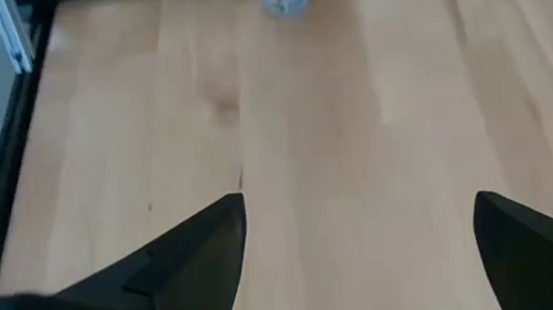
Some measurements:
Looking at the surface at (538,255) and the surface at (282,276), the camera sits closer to the surface at (538,255).
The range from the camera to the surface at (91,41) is 52.3 cm.
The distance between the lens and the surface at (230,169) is 41.0 cm.
